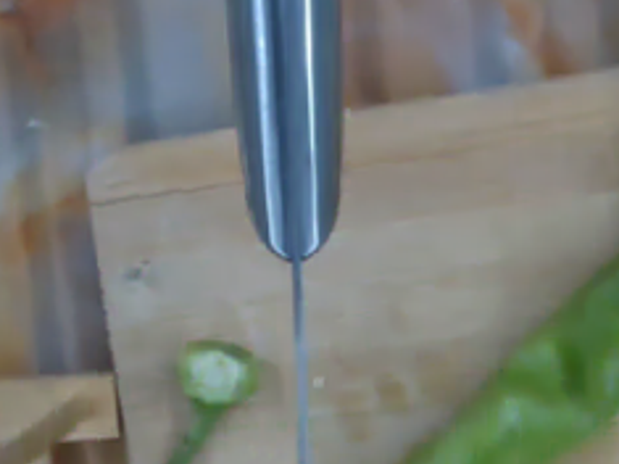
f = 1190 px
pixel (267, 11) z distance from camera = 15.5 cm.
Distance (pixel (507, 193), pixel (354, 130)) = 5.3 cm.
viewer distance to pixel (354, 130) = 38.4 cm.
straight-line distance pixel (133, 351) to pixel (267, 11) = 25.4 cm.
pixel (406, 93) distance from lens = 39.7 cm.
